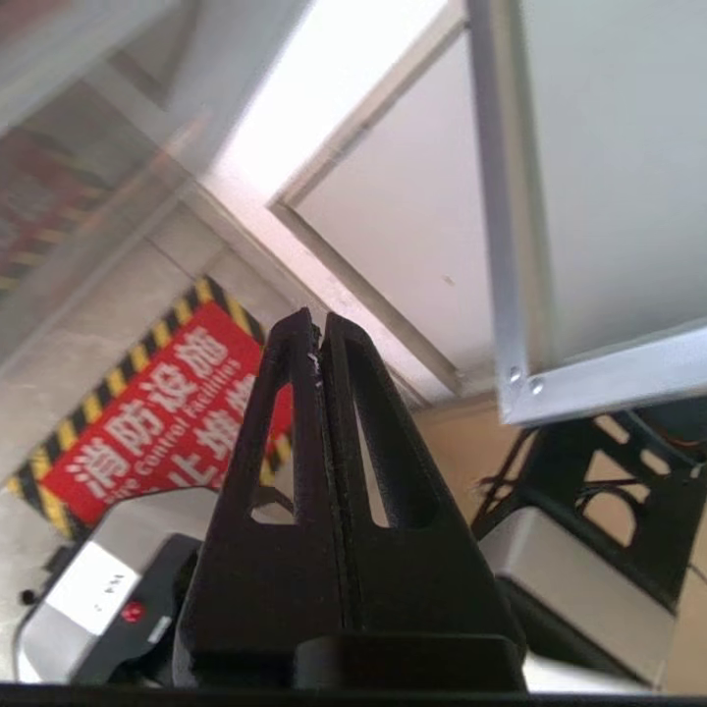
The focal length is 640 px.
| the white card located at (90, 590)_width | 9.9 centimeters |
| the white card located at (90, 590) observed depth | 95.1 centimeters |
